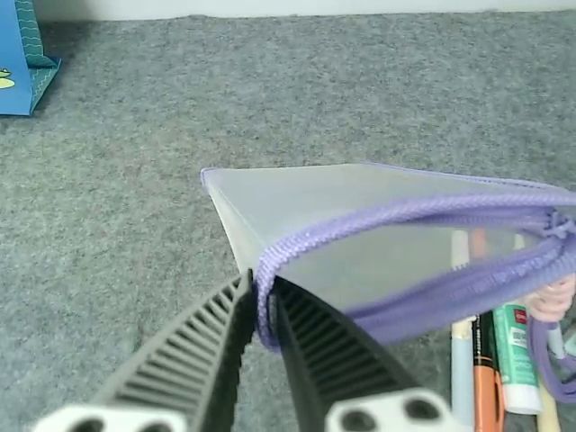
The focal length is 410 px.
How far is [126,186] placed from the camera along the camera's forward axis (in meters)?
0.327

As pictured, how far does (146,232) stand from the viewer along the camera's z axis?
0.998ft

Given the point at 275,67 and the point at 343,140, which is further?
the point at 275,67

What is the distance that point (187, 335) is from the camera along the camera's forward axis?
0.096 metres

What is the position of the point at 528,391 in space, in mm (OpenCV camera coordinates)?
(137, 99, 229)

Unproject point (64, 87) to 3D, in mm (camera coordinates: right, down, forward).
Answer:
(-211, -122, 389)

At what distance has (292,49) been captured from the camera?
41.6 cm

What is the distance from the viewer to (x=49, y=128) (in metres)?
0.361

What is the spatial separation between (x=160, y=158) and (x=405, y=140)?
0.208 metres

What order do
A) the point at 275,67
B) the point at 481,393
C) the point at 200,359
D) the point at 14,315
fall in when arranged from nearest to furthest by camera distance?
the point at 200,359 < the point at 481,393 < the point at 14,315 < the point at 275,67

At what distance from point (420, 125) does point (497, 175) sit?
76 millimetres

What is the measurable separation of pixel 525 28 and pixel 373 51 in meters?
0.168

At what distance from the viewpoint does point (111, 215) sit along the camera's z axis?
0.313m

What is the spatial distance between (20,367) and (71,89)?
25.5 centimetres

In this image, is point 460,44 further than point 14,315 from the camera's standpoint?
Yes

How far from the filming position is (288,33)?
429 millimetres

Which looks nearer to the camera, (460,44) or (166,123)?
(166,123)

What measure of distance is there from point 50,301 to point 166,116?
18.1cm

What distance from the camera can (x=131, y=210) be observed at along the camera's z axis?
31.5 cm

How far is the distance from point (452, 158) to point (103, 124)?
304 mm

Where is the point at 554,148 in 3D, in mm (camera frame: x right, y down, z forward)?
(226, -56, 342)

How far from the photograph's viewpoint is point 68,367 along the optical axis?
25.4cm

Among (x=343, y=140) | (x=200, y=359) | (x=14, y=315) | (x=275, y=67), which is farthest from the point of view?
(x=275, y=67)
